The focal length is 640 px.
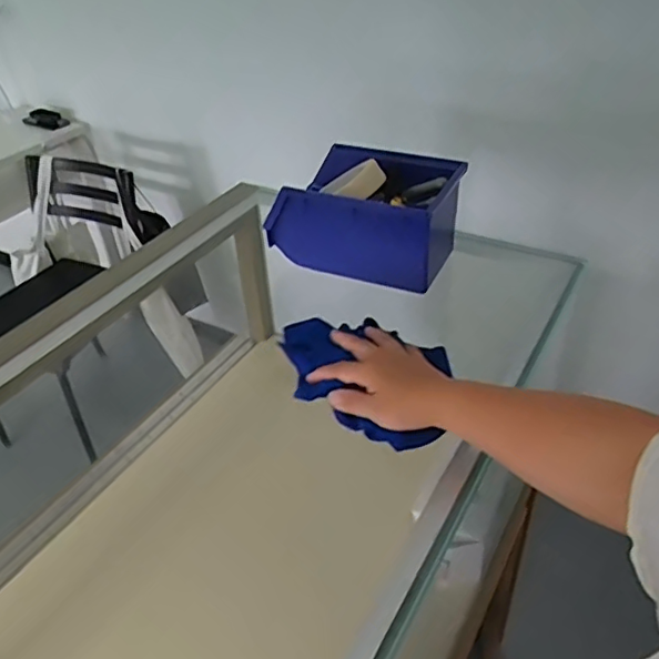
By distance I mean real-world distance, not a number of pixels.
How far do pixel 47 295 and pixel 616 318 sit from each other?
1.468 metres

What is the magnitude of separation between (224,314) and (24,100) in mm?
950

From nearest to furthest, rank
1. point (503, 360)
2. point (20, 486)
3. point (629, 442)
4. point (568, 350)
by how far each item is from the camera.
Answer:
point (629, 442)
point (503, 360)
point (568, 350)
point (20, 486)

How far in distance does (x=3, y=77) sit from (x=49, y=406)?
1059 mm

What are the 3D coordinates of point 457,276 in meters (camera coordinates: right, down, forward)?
(0.168, -0.069, 0.842)

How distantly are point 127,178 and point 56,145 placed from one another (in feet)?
2.017

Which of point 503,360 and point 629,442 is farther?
point 503,360

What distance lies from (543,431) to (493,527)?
0.943ft

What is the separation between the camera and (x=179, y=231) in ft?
3.171

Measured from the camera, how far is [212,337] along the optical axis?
209.9cm

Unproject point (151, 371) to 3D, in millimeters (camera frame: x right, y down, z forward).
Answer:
(-608, 142, 2188)

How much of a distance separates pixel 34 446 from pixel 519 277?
1.612 m

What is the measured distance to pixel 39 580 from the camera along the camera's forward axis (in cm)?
77.3

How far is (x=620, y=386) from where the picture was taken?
1.587 m

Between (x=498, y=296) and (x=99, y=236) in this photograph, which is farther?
(x=99, y=236)

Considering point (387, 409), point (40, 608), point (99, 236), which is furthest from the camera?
point (99, 236)

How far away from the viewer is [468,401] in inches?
20.38

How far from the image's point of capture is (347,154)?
2.670 ft

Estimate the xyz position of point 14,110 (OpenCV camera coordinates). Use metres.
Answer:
(-1.015, -0.707, 2.067)

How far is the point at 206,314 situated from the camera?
210.3 cm

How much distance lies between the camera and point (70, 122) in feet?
6.615

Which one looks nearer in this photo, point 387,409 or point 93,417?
point 387,409

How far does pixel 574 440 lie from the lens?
45.3 cm
